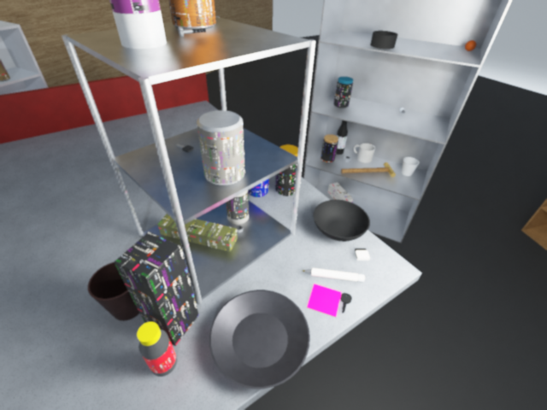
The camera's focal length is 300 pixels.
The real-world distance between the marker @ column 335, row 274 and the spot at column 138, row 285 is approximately 39.2 centimeters.
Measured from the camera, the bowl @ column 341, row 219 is 79.2 centimeters away.
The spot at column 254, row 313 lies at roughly 58.5 centimeters from the camera.
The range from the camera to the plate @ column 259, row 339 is 54.6 centimeters.
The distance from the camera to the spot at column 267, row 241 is 72.4 centimeters.
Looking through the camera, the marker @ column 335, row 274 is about 64.6 centimeters away.
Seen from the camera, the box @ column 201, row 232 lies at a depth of 68.9 centimeters.
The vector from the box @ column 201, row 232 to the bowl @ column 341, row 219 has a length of 36.2 centimeters.
